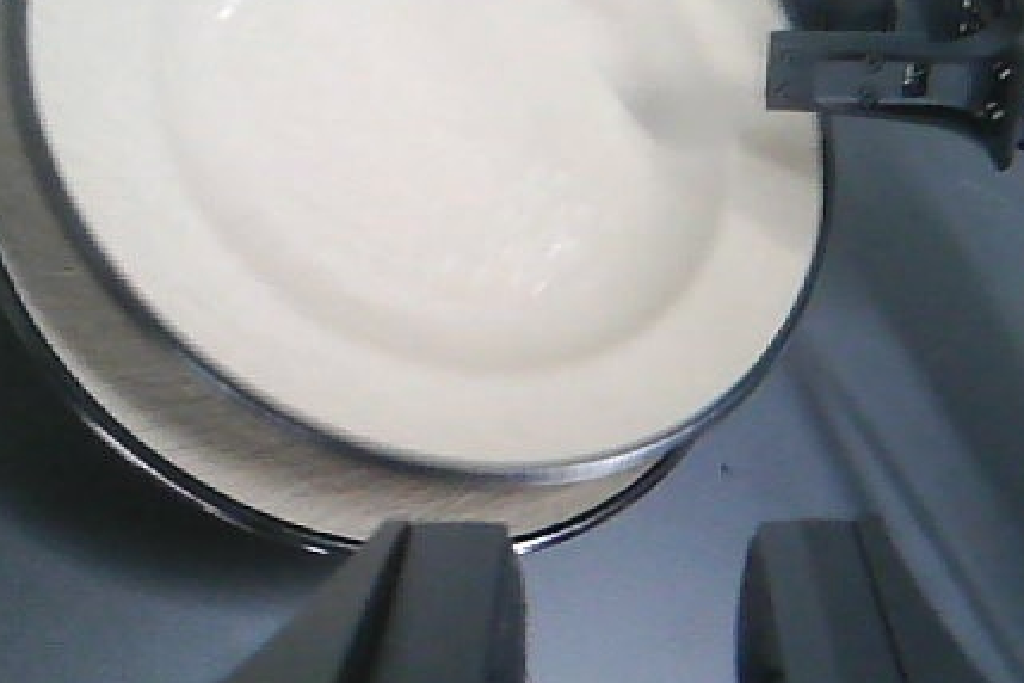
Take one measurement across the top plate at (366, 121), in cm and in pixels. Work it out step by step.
Actual size ≈ 21.9 cm
Edge pixels: (36, 121), (815, 121)
Apparent size = 815 - 36 = 779 px
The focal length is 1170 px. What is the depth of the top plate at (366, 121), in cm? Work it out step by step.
Distance from the camera = focal length * actual size / apparent size = 1170 * 21.9 / 779 = 32.9 cm
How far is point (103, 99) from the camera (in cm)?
28.5
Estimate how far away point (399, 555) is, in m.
0.104
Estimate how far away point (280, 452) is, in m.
0.277
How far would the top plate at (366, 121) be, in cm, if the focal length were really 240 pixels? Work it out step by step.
Distance from the camera = focal length * actual size / apparent size = 240 * 21.9 / 779 = 6.7 cm
